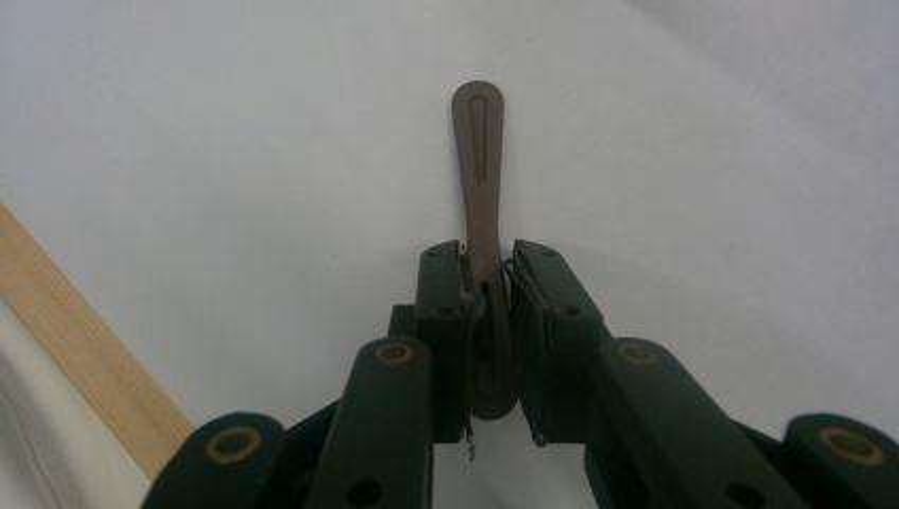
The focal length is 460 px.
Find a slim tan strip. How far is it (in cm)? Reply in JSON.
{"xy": [136, 408], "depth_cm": 12.6}
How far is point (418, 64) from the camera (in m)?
0.125
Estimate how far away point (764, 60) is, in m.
0.114
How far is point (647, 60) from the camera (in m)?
0.118
